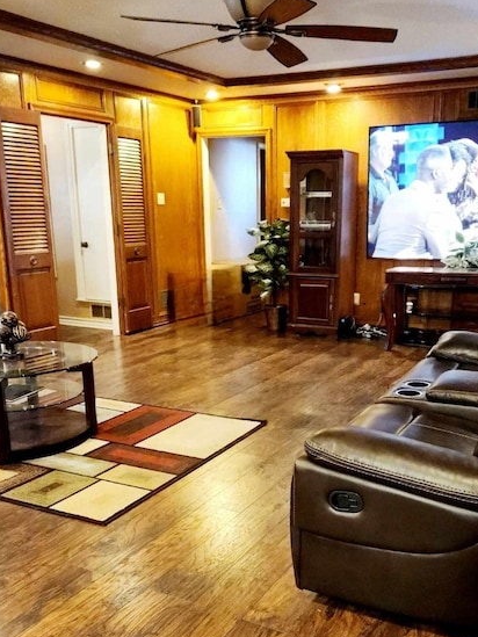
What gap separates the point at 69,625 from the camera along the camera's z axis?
2.00 metres

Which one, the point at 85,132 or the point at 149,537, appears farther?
the point at 85,132

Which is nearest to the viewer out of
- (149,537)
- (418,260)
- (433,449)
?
(433,449)

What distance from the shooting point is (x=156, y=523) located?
105 inches

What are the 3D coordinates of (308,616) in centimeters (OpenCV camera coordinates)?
(23, 98, 200)

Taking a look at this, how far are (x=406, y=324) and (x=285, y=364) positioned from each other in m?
1.56

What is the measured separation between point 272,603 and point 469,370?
1723 millimetres

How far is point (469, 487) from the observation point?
1696 millimetres

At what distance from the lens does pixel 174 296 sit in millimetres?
7490

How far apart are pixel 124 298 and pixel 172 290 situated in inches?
31.2

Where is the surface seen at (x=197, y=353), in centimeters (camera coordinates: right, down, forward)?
(-38, 33, 589)

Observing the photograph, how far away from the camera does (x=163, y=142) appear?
7.22 metres

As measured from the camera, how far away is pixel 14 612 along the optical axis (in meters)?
2.08

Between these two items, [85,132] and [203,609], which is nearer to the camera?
[203,609]

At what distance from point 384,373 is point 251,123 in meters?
3.55

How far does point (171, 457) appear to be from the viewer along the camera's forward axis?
11.1 feet

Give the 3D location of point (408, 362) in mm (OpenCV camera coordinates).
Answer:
(1464, 381, 5406)

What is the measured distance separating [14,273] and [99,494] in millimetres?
3238

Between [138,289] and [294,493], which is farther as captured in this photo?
[138,289]

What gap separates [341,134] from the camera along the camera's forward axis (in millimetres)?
6825

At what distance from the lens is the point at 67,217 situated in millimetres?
7345

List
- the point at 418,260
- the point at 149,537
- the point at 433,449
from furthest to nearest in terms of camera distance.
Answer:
the point at 418,260, the point at 149,537, the point at 433,449

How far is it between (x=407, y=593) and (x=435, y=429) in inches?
29.3
